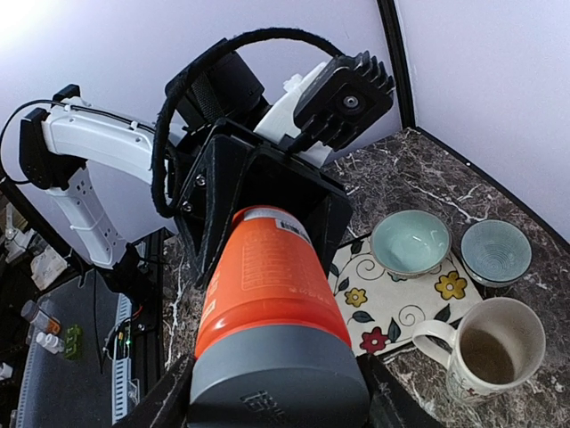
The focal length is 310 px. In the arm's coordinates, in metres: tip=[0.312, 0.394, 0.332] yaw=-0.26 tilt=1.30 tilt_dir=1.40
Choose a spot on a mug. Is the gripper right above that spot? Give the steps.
Mug: at (497, 343)
Where the gripper would land: (277, 370)
Gap right in the image ≈ 0.183 m
Gap up in the image ≈ 0.066 m
Image right, in the arm's axes = (cos(yaw), sin(yaw)) = (cos(-0.26), sin(-0.26)) = (0.966, -0.257)
Image up, in the arm's axes = (-sin(yaw), cos(yaw)) = (0.257, 0.966)
Move = gap right · image right + gap up · image up = 0.183 · (0.966, -0.257) + 0.066 · (0.257, 0.966) = (0.194, 0.017) m
New position = tip + move = (0.312, 0.394) + (0.194, 0.017) = (0.506, 0.411) m
Distance to move = √(0.194² + 0.017²) = 0.195 m
Lined up (within 0.02 m)? 0.195 ≥ 0.02, so no
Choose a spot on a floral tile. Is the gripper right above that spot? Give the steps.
Floral tile: at (383, 305)
Where the gripper would land: (277, 370)
Gap right in the image ≈ 0.062 m
Gap up in the image ≈ 0.188 m
Image right, in the arm's axes = (cos(yaw), sin(yaw)) = (cos(-0.26), sin(-0.26)) = (0.966, -0.257)
Image up, in the arm's axes = (-sin(yaw), cos(yaw)) = (0.257, 0.966)
Move = gap right · image right + gap up · image up = 0.062 · (0.966, -0.257) + 0.188 · (0.257, 0.966) = (0.108, 0.166) m
New position = tip + move = (0.312, 0.394) + (0.108, 0.166) = (0.420, 0.560) m
Distance to move = √(0.108² + 0.166²) = 0.198 m
Lined up (within 0.02 m)? 0.198 ≥ 0.02, so no
